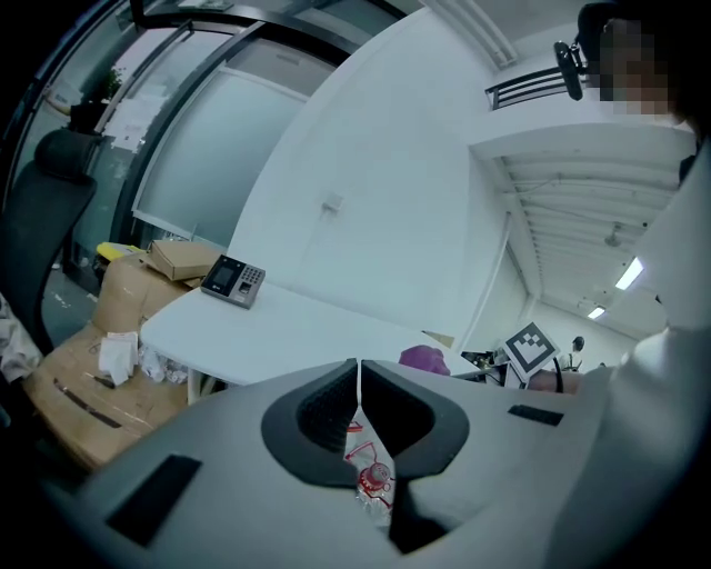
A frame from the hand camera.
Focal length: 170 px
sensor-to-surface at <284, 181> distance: 69cm
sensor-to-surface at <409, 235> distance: 105cm
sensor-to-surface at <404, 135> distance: 85cm
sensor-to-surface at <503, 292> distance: 250cm
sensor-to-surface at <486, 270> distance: 167cm
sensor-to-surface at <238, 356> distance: 26cm
